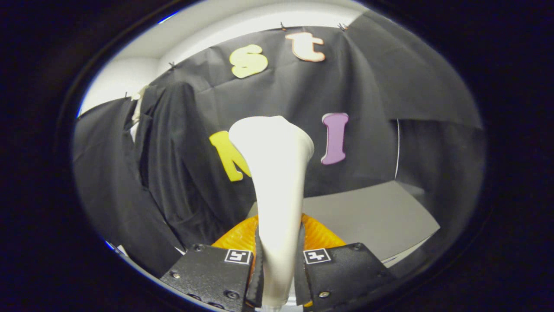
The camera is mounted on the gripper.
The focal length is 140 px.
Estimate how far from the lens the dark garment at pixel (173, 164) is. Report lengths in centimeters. About 25.1cm.
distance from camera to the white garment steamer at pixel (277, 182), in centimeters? That's 11.4cm.
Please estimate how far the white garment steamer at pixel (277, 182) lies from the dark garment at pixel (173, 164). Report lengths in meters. 0.282m or so.
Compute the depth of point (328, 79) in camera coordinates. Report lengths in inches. Point (328, 79) sits about 22.7in away.
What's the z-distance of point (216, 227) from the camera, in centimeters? 31.5cm.
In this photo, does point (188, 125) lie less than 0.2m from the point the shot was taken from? no
